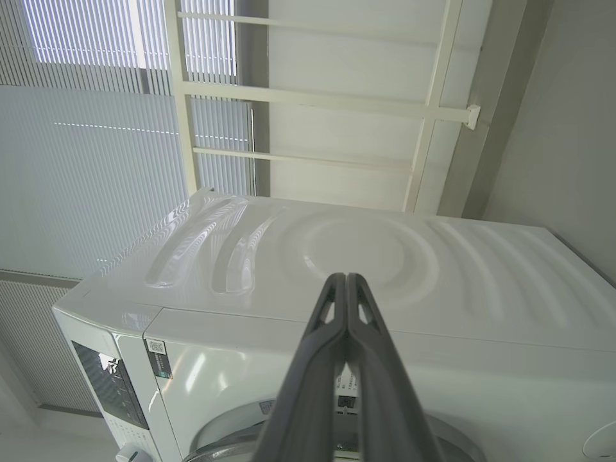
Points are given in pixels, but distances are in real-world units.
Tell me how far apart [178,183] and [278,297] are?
835 mm

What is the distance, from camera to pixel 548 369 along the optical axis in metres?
0.304

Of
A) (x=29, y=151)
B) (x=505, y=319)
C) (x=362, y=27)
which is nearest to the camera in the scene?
(x=505, y=319)

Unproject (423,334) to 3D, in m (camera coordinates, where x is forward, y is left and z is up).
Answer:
(0.341, -0.126, -0.114)

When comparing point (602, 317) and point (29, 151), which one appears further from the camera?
point (29, 151)

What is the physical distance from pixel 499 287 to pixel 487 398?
147mm

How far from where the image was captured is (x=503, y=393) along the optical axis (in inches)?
12.54

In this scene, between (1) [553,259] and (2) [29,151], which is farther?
(2) [29,151]

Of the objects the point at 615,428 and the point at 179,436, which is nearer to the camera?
the point at 615,428

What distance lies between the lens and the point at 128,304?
380 millimetres

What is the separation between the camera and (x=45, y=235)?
125.9 cm

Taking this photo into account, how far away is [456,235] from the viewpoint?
0.515m

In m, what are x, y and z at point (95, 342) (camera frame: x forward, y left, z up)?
(0.357, 0.227, -0.120)

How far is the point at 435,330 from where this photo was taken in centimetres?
34.5

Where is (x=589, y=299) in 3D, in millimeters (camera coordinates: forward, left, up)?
(385, -372, -92)

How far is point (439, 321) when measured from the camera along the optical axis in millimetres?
357

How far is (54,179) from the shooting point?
113.7cm

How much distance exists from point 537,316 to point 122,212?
122.8 centimetres

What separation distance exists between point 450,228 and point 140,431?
0.555 m

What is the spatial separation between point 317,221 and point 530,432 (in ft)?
1.332

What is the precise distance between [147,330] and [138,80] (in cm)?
88.5

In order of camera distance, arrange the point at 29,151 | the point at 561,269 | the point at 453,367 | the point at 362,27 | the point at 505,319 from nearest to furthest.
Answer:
the point at 453,367 → the point at 505,319 → the point at 561,269 → the point at 362,27 → the point at 29,151

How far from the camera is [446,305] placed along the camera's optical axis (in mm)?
377
